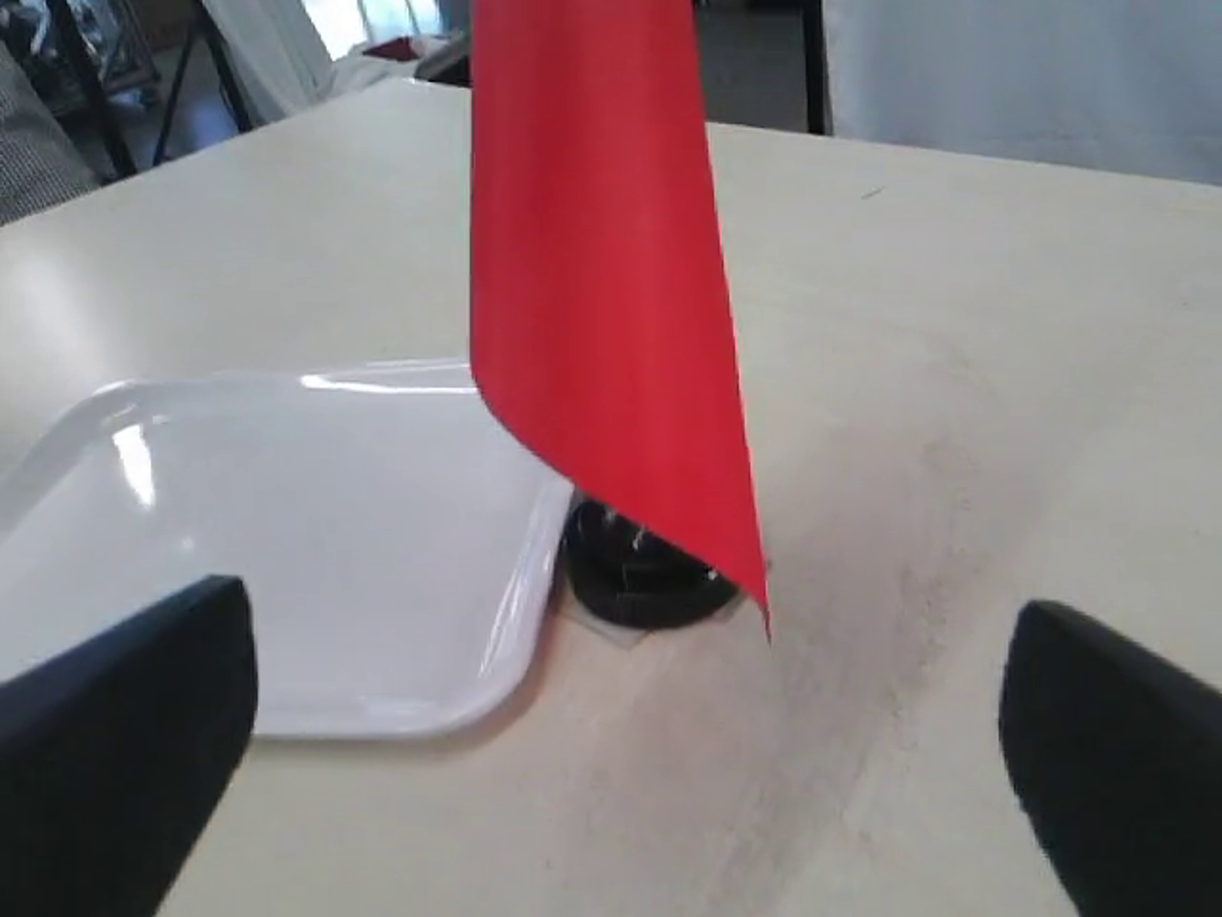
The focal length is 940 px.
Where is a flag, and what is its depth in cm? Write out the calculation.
Position in the image: (602, 287)
Opposite edges: (469, 335), (731, 302)
Size in the image = √((731 − 469)² + (335 − 302)²) = 264 px
Real size ≈ 5.7 cm
Distance = focal length × real size / size in the image = 940 × 5.7 / 264 = 20.3 cm
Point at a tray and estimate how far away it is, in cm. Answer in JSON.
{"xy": [289, 554], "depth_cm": 37.1}
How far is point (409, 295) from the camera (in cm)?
55.1
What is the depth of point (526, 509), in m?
0.372
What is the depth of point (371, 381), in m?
0.470
